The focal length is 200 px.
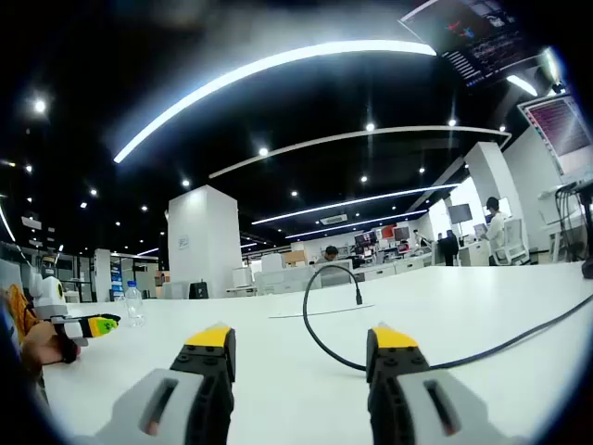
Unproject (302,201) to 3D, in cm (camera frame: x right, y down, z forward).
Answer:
(8.0, -91.3, 539.3)

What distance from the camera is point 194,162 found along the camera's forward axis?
2.913m

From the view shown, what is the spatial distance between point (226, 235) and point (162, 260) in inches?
52.68

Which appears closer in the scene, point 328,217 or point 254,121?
point 254,121

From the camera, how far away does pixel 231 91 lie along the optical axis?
5.887ft

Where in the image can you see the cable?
(307, 324)

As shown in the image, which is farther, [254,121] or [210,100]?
[254,121]

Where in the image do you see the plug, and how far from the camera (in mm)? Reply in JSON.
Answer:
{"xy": [359, 297], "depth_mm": 503}

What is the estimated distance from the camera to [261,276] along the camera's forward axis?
130.2 cm

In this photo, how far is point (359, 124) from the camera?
2.683 meters

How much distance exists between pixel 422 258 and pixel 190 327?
8.478 feet

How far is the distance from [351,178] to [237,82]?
137.65 inches

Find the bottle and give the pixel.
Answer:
(133, 304)

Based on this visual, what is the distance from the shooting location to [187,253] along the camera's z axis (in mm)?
2887

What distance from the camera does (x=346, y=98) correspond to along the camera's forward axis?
215.0 cm

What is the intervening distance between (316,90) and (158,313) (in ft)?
8.876

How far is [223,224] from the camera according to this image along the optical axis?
3344 mm

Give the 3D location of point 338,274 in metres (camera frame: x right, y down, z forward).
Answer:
(0.475, 0.492, 2.327)

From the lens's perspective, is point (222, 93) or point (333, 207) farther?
point (333, 207)

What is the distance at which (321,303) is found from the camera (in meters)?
0.657
